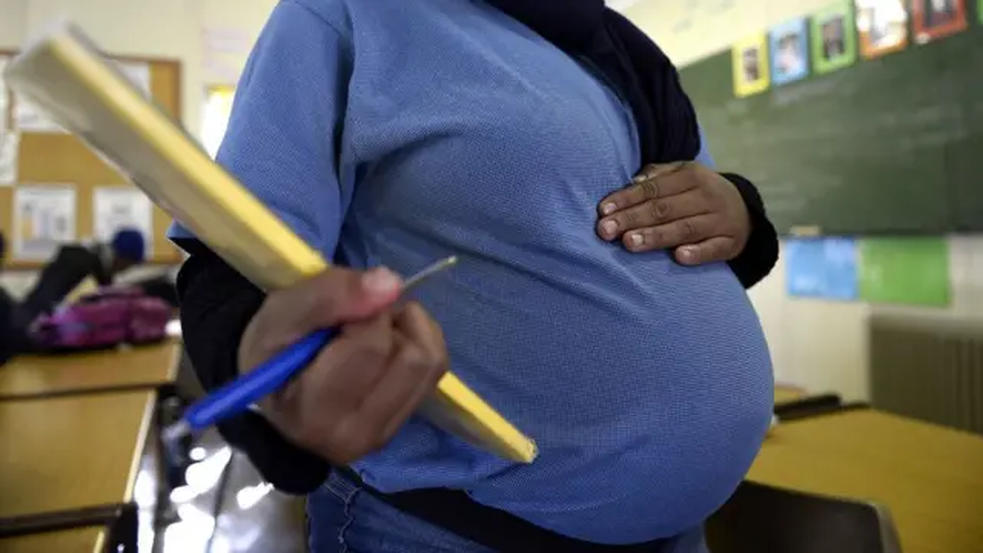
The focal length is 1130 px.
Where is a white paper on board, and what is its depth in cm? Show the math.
Position in the image: (43, 220)
Edge pixels: (28, 258), (56, 185)
Size in pixels = sqrt((56 - 28)^2 + (258 - 185)^2) = 78 px
Real size ≈ 30.2 cm
Depth = focal length * real size / size in pixels = 1130 * 30.2 / 78 = 437.5 cm
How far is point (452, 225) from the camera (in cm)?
84.4
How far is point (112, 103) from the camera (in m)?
0.52
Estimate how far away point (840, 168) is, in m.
2.85
